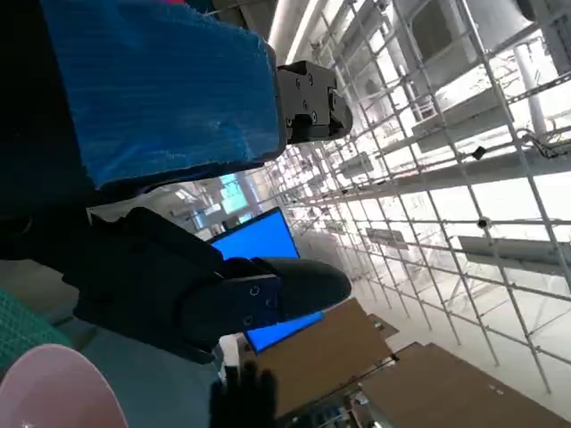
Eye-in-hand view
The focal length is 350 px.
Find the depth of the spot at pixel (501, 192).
9.8ft
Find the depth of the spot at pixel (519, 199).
9.3ft
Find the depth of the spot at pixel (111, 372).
3.3ft
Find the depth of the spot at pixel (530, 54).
7.7ft
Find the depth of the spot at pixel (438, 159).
11.6ft
